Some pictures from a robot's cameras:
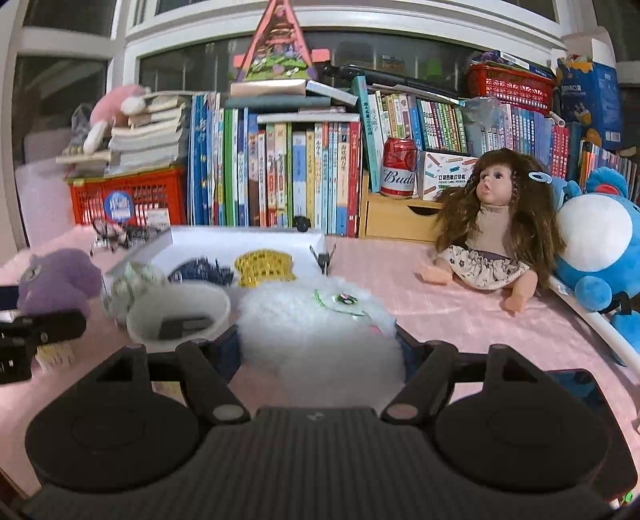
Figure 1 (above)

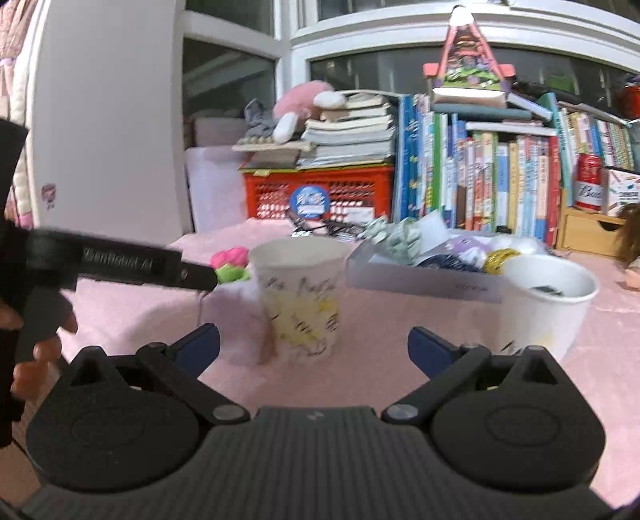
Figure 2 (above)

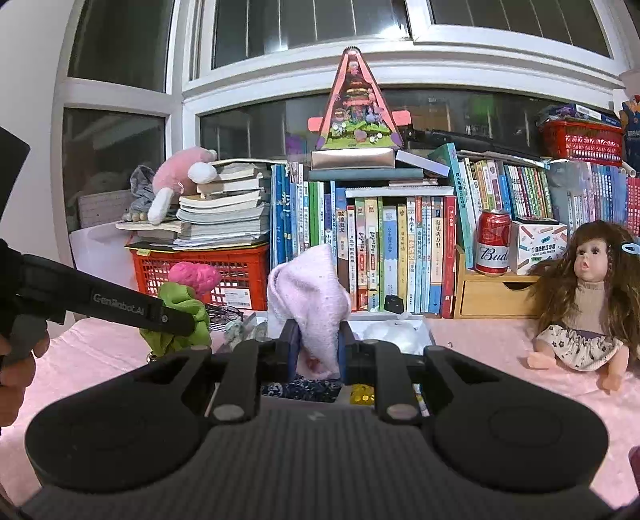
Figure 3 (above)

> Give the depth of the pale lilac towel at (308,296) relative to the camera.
Approx. 135 millimetres
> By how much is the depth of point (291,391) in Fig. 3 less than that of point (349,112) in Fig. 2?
296 millimetres
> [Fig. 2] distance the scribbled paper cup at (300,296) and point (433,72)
Approx. 658 millimetres
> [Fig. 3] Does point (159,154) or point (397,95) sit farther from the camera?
Point (159,154)
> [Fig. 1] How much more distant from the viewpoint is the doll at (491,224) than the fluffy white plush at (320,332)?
Approx. 288 millimetres
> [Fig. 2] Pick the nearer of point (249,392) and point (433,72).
Point (249,392)
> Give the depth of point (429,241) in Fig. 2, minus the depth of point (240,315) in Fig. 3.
-112 millimetres
